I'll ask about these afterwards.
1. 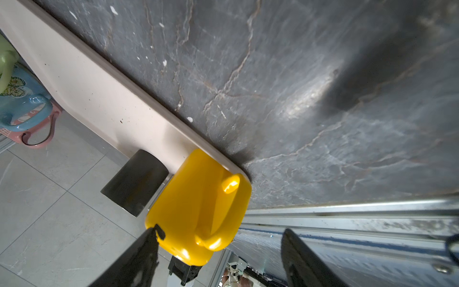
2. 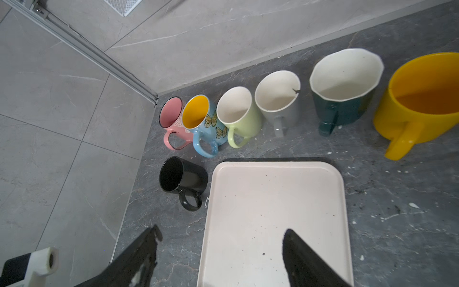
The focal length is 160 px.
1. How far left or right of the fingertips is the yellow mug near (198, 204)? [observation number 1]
1.8 centimeters to the left.
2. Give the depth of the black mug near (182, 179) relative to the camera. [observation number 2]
About 35.3 centimeters.
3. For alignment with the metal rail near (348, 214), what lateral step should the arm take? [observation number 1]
12.1 centimeters to the right.
